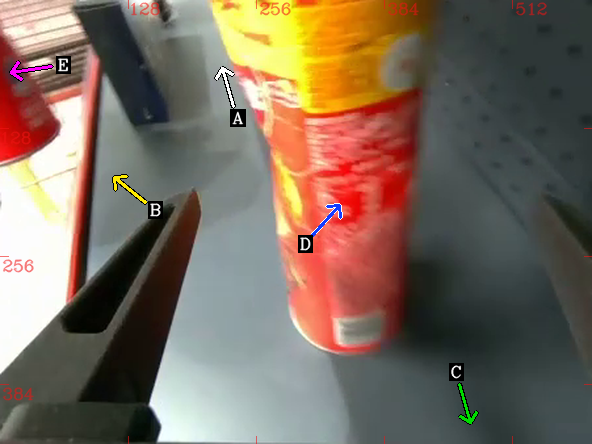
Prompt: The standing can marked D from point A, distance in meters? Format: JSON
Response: {"value_m": 0.348}

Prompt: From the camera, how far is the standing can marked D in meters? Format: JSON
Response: {"value_m": 0.145}

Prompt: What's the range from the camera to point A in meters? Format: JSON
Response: {"value_m": 0.446}

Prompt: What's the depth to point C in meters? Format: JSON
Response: {"value_m": 0.218}

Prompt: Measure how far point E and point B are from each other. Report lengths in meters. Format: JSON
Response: {"value_m": 0.123}

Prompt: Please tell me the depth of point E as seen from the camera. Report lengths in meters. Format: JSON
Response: {"value_m": 0.243}

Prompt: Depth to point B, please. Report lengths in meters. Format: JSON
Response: {"value_m": 0.358}

